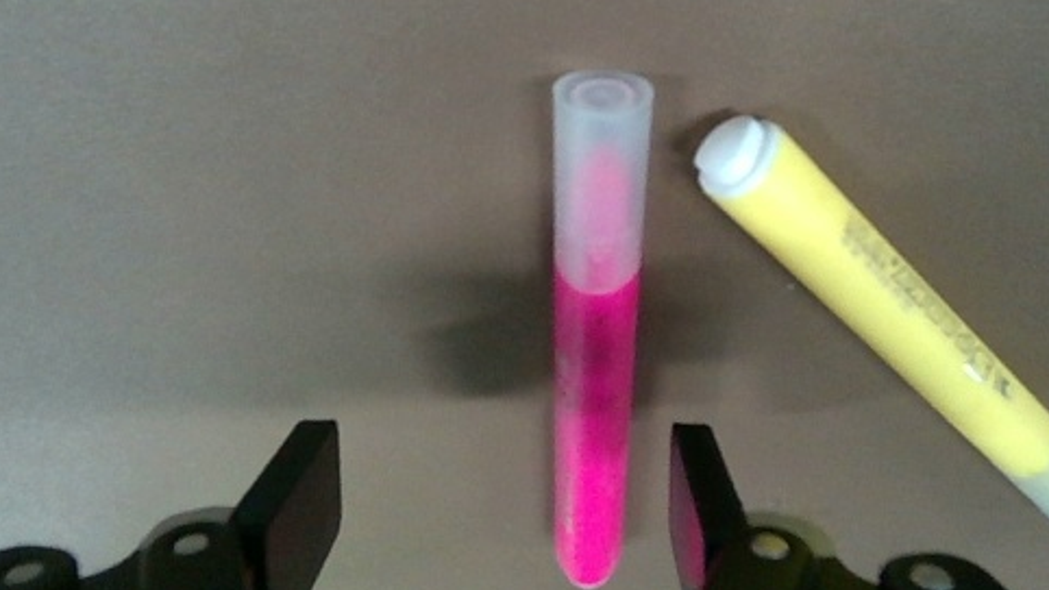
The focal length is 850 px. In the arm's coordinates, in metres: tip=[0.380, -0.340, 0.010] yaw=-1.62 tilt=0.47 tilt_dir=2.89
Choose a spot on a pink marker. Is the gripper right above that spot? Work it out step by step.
Pink marker: pixel (593, 388)
Where the gripper would land: (517, 408)
Error right in the picture ≈ 0.017 m
Error up in the picture ≈ 0.018 m
Picture right, in the arm's axes = (cos(yaw), sin(yaw)) = (cos(-1.62), sin(-1.62)) = (-0.049, -0.999)
Picture up, in the arm's axes = (-sin(yaw), cos(yaw)) = (0.999, -0.049)
Move = error right × picture right + error up × picture up = 0.017 × (-0.049, -0.999) + 0.018 × (0.999, -0.049) = (0.017, -0.018) m
New position = tip + move = (0.380, -0.340) + (0.017, -0.018) = (0.397, -0.358) m
Distance to move = √(0.017² + (-0.018)²) = 0.025 m
Lined up (within 0.02 m)? 0.025 ≥ 0.02, so no
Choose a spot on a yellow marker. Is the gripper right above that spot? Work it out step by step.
Yellow marker: pixel (912, 332)
Where the gripper would land: (517, 408)
Error right in the picture ≈ 0.073 m
Error up in the picture ≈ 0.037 m
Picture right, in the arm's axes = (cos(yaw), sin(yaw)) = (cos(-1.62), sin(-1.62)) = (-0.049, -0.999)
Picture up, in the arm's axes = (-sin(yaw), cos(yaw)) = (0.999, -0.049)
Move = error right × picture right + error up × picture up = 0.073 × (-0.049, -0.999) + 0.037 × (0.999, -0.049) = (0.033, -0.075) m
New position = tip + move = (0.380, -0.340) + (0.033, -0.075) = (0.413, -0.415) m
Distance to move = √(0.033² + (-0.075)²) = 0.082 m
Lined up (within 0.02 m)? 0.082 ≥ 0.02, so no
